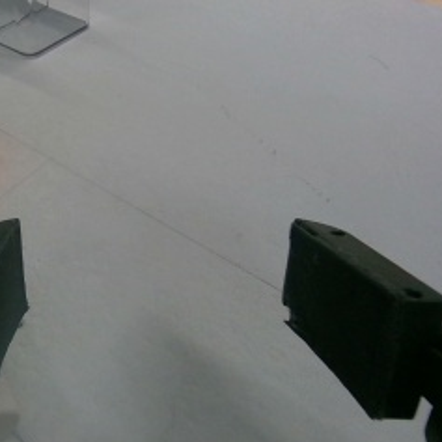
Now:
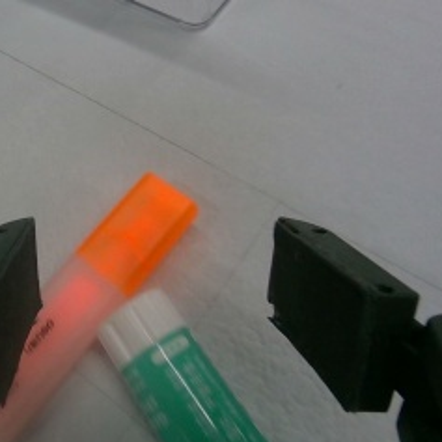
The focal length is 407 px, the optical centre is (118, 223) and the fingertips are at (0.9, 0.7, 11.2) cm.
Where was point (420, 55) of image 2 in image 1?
[181, 85]
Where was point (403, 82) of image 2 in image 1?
[165, 98]
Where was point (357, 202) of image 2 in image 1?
[109, 162]
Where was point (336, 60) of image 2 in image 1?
[123, 83]
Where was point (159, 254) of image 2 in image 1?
out of view
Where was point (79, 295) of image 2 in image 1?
out of view
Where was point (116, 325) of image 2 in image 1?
out of view
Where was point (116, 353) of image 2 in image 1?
out of view
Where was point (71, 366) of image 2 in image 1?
out of view
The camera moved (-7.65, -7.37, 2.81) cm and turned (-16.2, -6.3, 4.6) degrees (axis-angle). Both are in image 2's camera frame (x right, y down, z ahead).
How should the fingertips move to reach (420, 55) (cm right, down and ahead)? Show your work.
Same point in image 1: (181, 85)
Lens distortion: small
With the camera's turn undone = (181, 85) rotated by (16.2, 6.3, -4.6) degrees = (223, -75)
Parallax in x = 223 - 420 = -197 px
Pixels from centre = 223 - 118 = 105 px
Depth = (focal length · move right - pixels from centre · move ahead) / parallax = (407 · (-7.65) - 105 · 2.81) / (-197) = (-3113.55 - 295.05) / (-197) = -3408.6 / (-197) = 17.3 cm
Right of the camera ≈ 13.0 cm
Down from the camera ≈ -7.2 cm
From the fingertips = (right, down, depth) - fingertips = (13.0, -7.2, 17.3) - (0.9, 0.7, 11.2) = (12.1, -7.9, 6.1) cm
Would the fingertips close on that exact spot? no
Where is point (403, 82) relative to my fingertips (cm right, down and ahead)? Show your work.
Same point in image 1: (165, 98)
Lens distortion: small
With the camera's turn undone = (165, 98) rotated by (16.2, 6.3, -4.6) degrees = (205, -54)
Parallax in x = 205 - 403 = -198 px
Pixels from centre = 205 - 118 = 87 px
Depth = (focal length · move right - pixels from centre · move ahead) / parallax = (407 · (-7.65) - 87 · 2.81) / (-198) = (-3113.55 - 244.47) / (-198) = -3358.02 / (-198) = 17.0 cm
Right of the camera ≈ 12.1 cm
Down from the camera ≈ -5.9 cm
From the fingertips = (right, down, depth) - fingertips = (12.1, -5.9, 17.0) - (0.9, 0.7, 11.2) = (11.2, -6.6, 5.8) cm
Would the fingertips close on that exact spot? no
